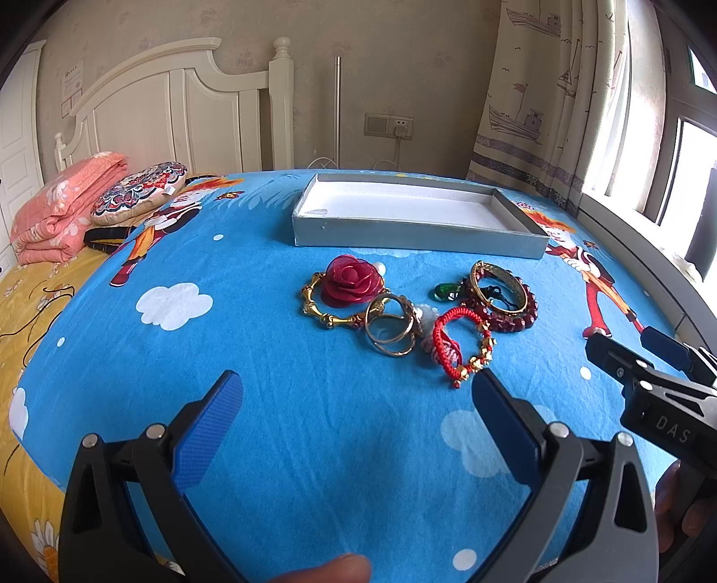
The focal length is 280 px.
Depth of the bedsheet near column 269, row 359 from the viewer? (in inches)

7 inches

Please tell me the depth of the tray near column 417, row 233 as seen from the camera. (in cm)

27 centimetres

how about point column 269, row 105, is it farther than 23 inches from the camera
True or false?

True

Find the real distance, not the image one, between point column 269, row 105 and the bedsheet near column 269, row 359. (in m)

0.99 metres

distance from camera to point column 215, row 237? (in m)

0.30 metres

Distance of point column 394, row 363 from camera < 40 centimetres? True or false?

True

